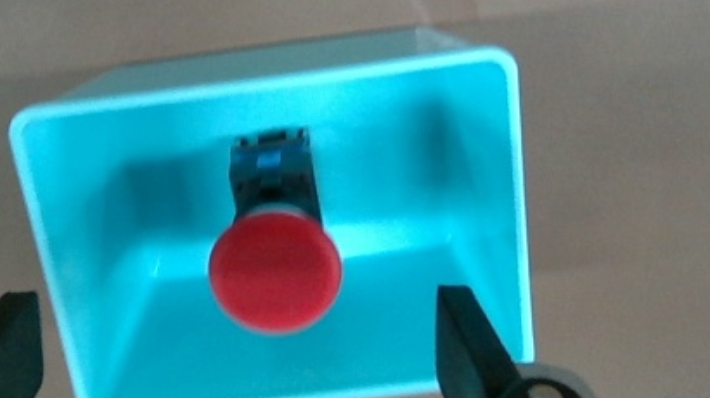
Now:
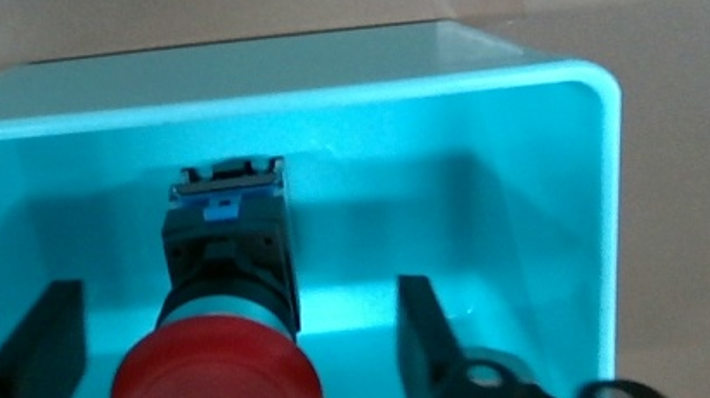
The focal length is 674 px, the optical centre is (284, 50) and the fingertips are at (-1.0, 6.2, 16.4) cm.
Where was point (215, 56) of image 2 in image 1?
[259, 55]
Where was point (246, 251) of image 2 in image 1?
[288, 182]
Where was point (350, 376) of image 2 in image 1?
[361, 284]
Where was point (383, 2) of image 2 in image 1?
[377, 13]
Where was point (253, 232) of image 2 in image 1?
[291, 173]
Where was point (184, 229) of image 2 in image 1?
[244, 172]
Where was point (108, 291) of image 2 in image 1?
[182, 231]
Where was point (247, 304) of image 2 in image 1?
[292, 207]
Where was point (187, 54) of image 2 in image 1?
[239, 54]
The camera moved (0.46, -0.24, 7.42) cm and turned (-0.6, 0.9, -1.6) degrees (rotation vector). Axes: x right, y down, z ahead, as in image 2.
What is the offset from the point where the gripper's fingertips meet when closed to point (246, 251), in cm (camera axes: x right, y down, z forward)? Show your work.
Match in image 1: (288, 182)
Lens distortion: small
Without the rotation = (288, 182) rotated by (0.6, -0.9, 1.6) degrees = (274, 175)
Parallax in y = 175 - 251 = -76 px
Pixels from centre = 175 - 50 = 125 px
Depth = (focal length · move down - pixels from centre · move ahead) / parallax = (674 · (-0.24) - 125 · 7.42) / (-76) = (-161.76 - 927.5) / (-76) = -1089.26 / (-76) = 14.3 cm
Right of the camera = (x - centre x) · depth / focal length = (246 - 284) · 14.3 / 674 = -0.8 cm
Down from the camera = (y - centre y) · depth / focal length = (251 - 50) · 14.3 / 674 = 4.3 cm
Offset = (right, down, depth) - fingertips = (-0.8, 4.3, 14.3) - (-1.0, 6.2, 16.4) = (0.2, -1.9, -2.1) cm
Would the fingertips close on that exact spot? no
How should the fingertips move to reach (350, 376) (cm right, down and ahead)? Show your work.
Match in image 1: (361, 284)
Lens distortion: small
Without the rotation = (361, 284) rotated by (0.6, -0.9, 1.6) degrees = (344, 278)
Parallax in y = 278 - 376 = -98 px
Pixels from centre = 278 - 50 = 228 px
Depth = (focal length · move down - pixels from centre · move ahead) / parallax = (674 · (-0.24) - 228 · 7.42) / (-98) = (-161.76 - 1691.76) / (-98) = -1853.52 / (-98) = 18.9 cm
Right of the camera = (x - centre x) · depth / focal length = (350 - 284) · 18.9 / 674 = 1.9 cm
Down from the camera = (y - centre y) · depth / focal length = (376 - 50) · 18.9 / 674 = 9.1 cm
Offset = (right, down, depth) - fingertips = (1.9, 9.1, 18.9) - (-1.0, 6.2, 16.4) = (2.9, 2.9, 2.5) cm
Would the fingertips close on that exact spot? no
